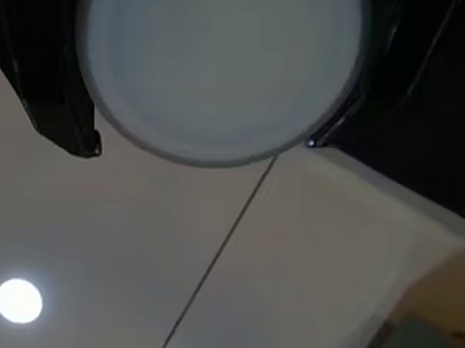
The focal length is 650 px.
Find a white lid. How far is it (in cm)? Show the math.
Position in the image: (223, 8)
Edges: (82, 30), (363, 30)
Size in the image = 363 − 82 = 281 px
Real size ≈ 3.3 cm
Depth = focal length × real size / size in the image = 650 × 3.3 / 281 = 7.6 cm
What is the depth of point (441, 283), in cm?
74.5
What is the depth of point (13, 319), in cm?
76.0
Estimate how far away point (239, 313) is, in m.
0.75
